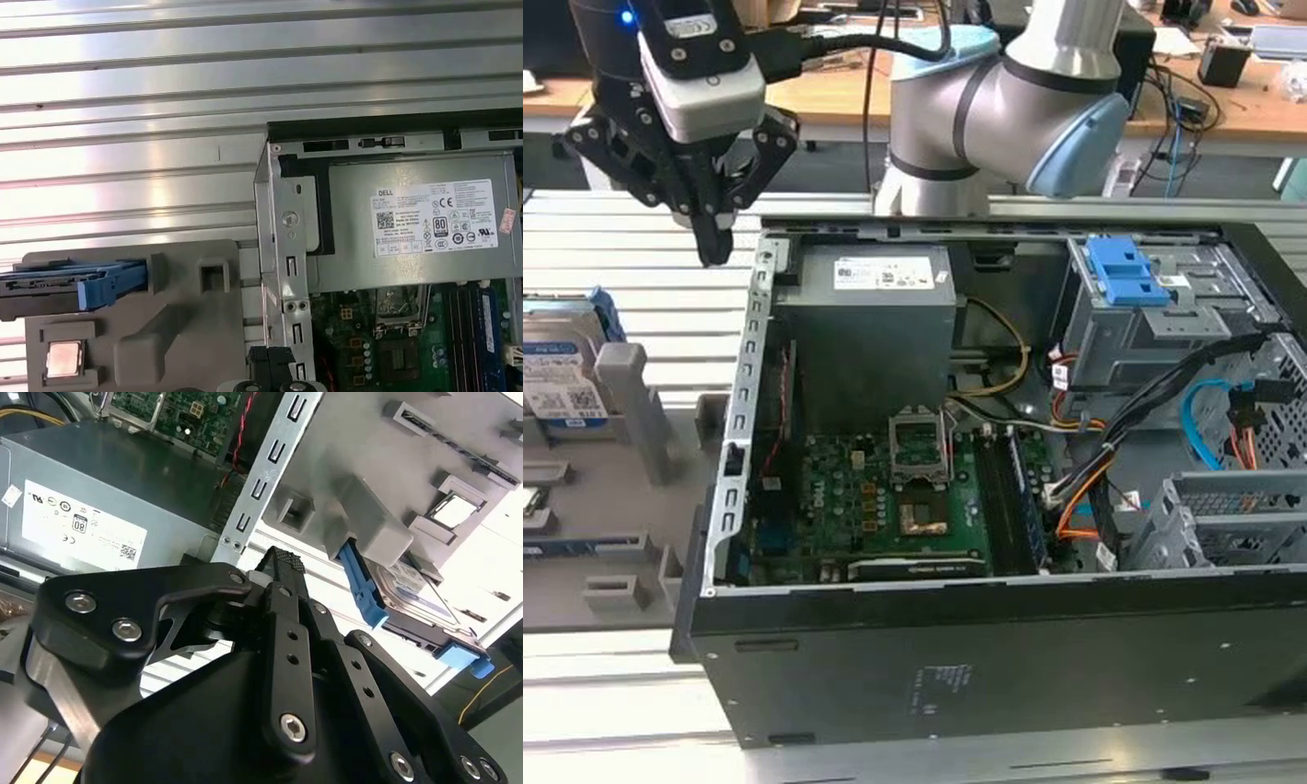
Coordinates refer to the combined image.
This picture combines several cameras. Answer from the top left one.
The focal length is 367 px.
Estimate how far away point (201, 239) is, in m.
0.378
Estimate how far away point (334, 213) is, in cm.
22.1
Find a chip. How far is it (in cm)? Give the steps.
Pixel: (65, 360)
Edges: (47, 360), (82, 360)
Apparent span = 82 - 47 = 35 px
Real span ≈ 3.4 cm
Distance = focal length * real span / apparent span = 367 * 3.4 / 35 = 35.7 cm
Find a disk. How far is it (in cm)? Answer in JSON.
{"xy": [44, 288], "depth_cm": 22.0}
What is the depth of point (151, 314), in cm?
36.6
